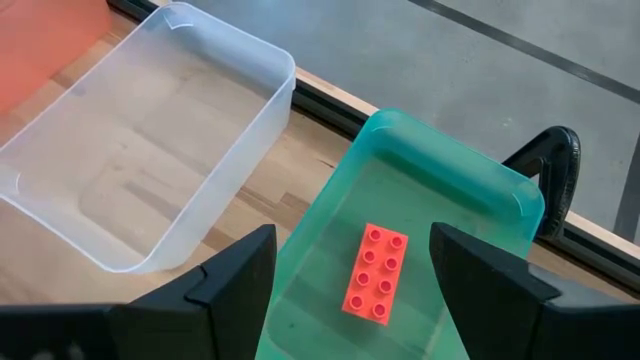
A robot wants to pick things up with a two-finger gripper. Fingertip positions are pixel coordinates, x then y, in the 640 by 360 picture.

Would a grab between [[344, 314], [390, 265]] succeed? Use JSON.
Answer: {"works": false, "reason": "finger_hits_object"}

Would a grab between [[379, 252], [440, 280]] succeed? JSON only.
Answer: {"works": false, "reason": "finger_hits_object"}

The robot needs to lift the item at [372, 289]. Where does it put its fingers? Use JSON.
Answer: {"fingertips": [[338, 261], [407, 285]]}

